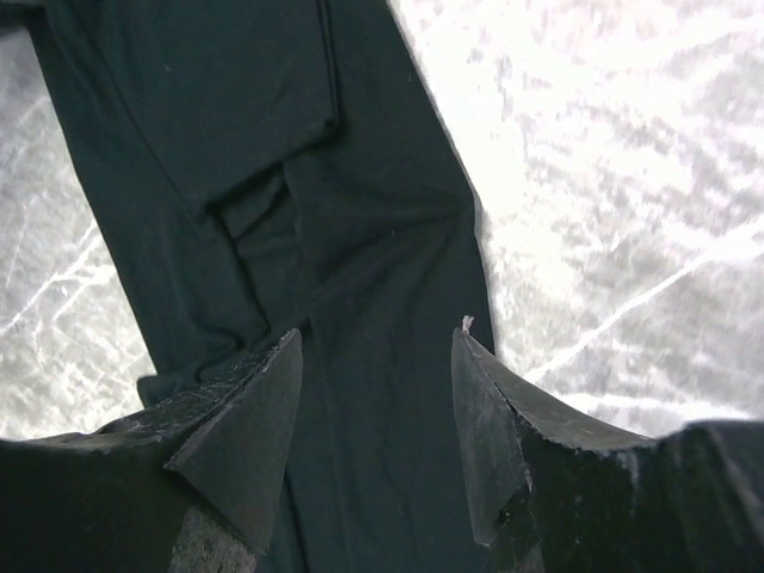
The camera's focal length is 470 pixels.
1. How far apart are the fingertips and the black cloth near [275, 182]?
About 20.8 centimetres
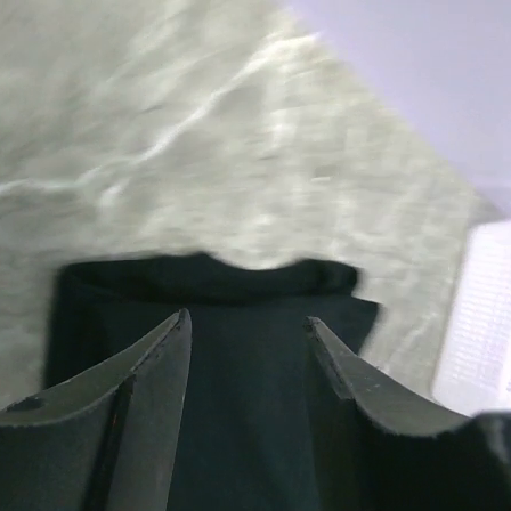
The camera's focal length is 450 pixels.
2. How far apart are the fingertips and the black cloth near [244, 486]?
About 23.9 centimetres
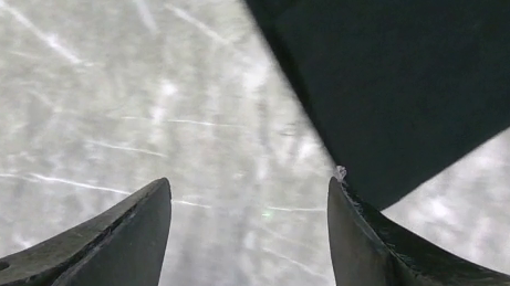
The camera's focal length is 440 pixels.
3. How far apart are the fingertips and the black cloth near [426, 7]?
About 14.5 centimetres
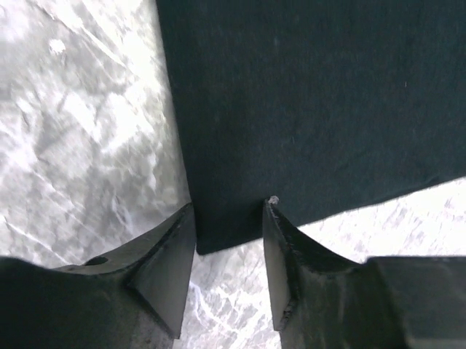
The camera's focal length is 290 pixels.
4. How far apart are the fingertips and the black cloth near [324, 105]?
About 7.4 centimetres
